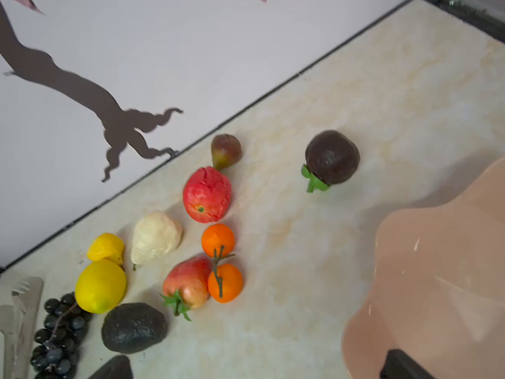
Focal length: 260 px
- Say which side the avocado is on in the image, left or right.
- Left
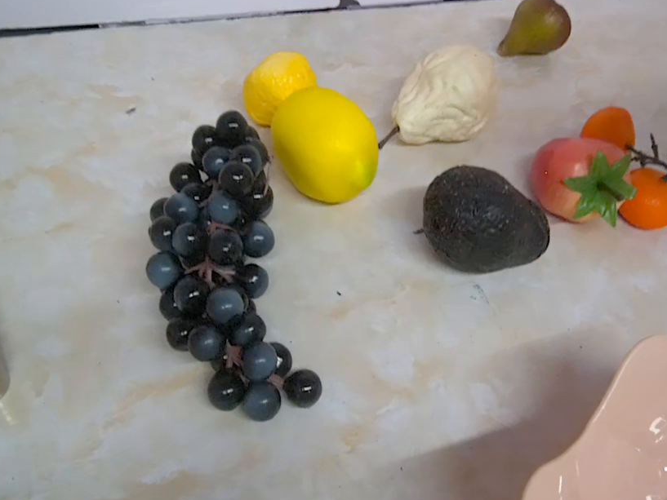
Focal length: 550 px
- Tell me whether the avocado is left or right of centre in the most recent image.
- Right
